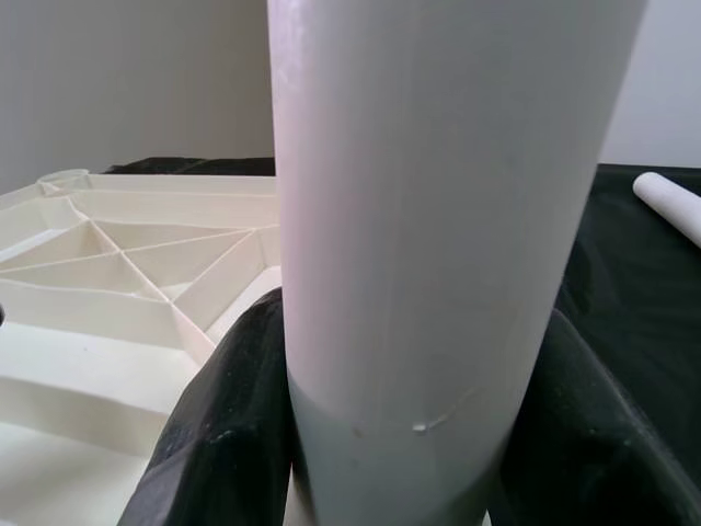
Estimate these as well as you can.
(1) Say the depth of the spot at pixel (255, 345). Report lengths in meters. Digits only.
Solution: 0.064
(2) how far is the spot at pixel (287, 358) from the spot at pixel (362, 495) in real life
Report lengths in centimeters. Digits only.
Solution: 2.1
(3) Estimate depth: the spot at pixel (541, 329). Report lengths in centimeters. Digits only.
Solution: 5.7
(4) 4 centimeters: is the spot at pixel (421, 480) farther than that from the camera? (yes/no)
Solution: Yes
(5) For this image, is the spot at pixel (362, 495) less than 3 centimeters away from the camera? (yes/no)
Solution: No
